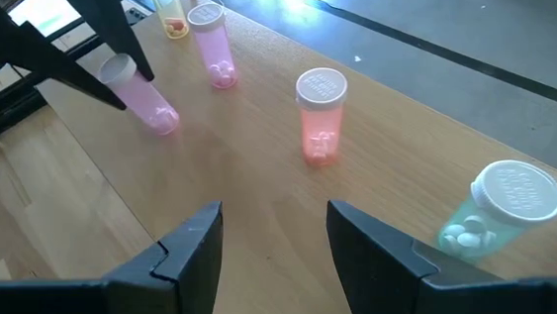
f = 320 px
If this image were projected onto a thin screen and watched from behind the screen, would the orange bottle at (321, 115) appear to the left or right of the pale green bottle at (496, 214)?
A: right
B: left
A

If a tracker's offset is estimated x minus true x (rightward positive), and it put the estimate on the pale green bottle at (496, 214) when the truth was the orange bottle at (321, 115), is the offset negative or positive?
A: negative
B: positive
B

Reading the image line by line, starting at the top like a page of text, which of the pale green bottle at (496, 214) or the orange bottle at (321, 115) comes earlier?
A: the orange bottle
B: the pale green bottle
A

